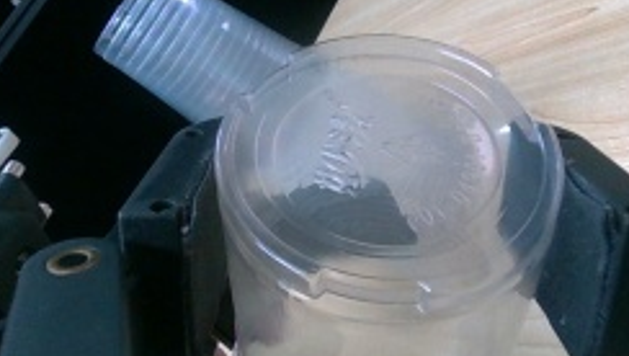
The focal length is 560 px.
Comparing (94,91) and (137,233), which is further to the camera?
(94,91)

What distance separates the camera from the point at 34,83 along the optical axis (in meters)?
1.147

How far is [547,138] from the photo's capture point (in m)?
0.089

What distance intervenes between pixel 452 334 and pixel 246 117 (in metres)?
0.046

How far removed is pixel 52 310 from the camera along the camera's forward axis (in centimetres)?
6.2

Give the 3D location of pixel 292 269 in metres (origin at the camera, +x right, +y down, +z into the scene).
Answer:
(-0.003, 0.013, 0.079)

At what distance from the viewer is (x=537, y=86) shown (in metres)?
0.282

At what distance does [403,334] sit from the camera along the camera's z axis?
0.080 metres

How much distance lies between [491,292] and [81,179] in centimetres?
129.4

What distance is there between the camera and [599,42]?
260 millimetres

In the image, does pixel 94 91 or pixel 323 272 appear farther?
pixel 94 91

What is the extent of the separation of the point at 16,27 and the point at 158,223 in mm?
1209

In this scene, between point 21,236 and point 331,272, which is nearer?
point 331,272

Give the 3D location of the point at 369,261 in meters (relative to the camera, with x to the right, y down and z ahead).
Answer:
(0.008, 0.012, 0.079)

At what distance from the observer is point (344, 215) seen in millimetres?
85

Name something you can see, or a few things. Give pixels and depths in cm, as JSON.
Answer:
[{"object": "cup", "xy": [387, 241], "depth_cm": 8.2}]

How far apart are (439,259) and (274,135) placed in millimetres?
32

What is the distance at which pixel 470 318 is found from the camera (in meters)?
0.080
